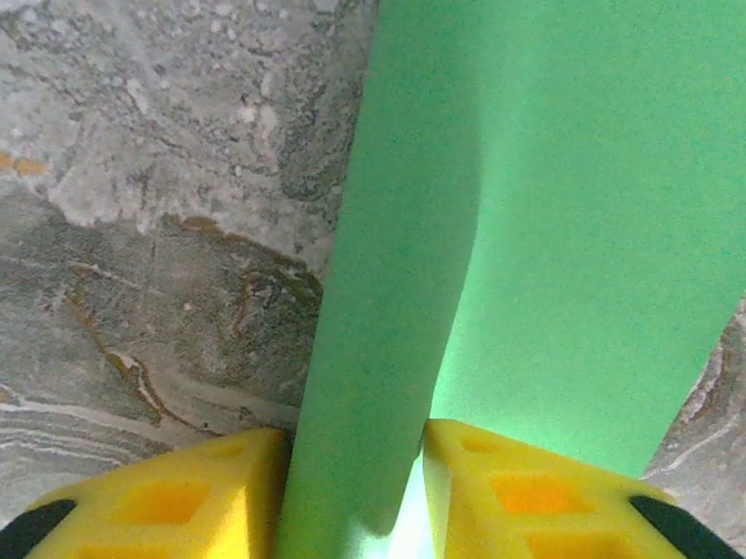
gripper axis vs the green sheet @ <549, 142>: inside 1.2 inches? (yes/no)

No.

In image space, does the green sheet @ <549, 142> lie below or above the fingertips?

Above.

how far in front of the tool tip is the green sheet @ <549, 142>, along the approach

Approximately 0.4 inches.

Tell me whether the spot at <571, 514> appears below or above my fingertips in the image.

Below.

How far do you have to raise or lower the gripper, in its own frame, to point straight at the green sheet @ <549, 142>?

2.1 inches up.

